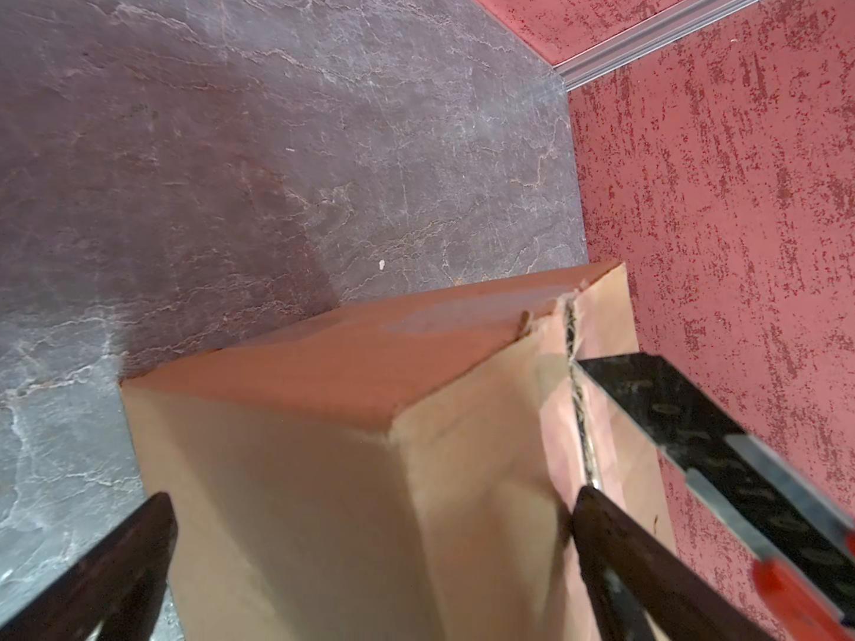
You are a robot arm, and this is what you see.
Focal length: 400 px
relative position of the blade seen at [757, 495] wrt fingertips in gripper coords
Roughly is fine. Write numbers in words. Right by eight centimetres; up by one centimetre; back by one centimetre.
